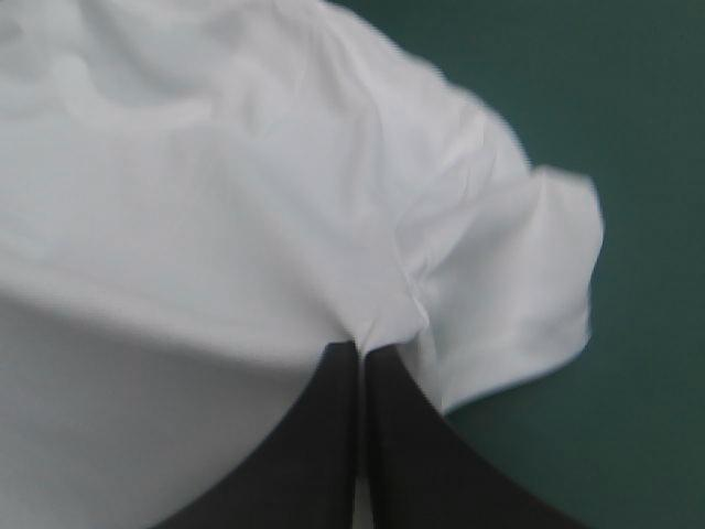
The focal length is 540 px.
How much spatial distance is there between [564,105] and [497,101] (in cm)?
3.6

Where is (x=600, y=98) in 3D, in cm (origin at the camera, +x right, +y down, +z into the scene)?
(13.8, -7.8, 30.4)

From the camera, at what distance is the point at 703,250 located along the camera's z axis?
24.9cm

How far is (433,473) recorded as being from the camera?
0.233 ft

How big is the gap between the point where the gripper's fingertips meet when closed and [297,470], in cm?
5.1

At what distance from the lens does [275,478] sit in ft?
0.23

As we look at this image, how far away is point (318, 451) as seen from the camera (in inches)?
3.03

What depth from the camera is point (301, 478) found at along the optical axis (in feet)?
0.23

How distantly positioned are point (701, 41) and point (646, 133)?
8.6 cm

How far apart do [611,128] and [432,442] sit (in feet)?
0.86

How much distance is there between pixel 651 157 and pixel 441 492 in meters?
0.26

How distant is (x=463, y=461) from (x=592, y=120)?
0.879 feet

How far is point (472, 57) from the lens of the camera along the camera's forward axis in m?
0.34

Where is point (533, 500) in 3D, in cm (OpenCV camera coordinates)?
(2.2, 3.1, 6.5)

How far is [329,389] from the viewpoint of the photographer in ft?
0.31

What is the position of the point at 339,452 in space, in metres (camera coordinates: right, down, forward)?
(-0.002, 0.030, 0.077)

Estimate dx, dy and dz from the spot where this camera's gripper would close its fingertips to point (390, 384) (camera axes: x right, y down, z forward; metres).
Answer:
(0.006, -0.006, -0.025)

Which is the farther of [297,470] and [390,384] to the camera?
[390,384]

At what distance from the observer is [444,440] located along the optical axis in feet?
0.26

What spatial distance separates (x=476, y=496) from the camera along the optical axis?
0.214 feet

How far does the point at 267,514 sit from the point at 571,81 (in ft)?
1.02
